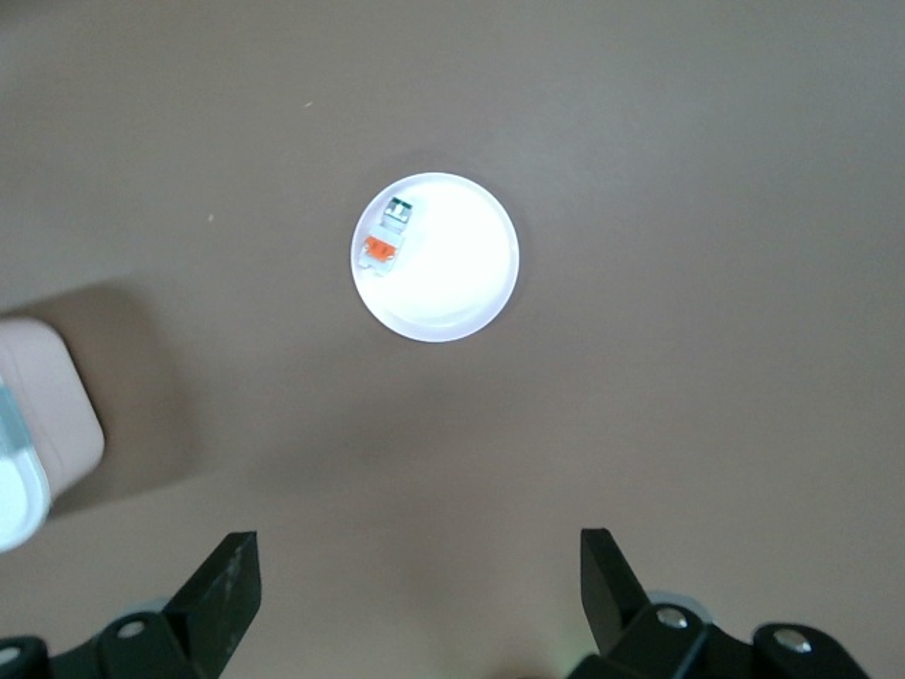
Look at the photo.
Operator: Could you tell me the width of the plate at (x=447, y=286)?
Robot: ~7.2 inches
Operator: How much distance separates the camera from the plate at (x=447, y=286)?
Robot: ~24.3 inches
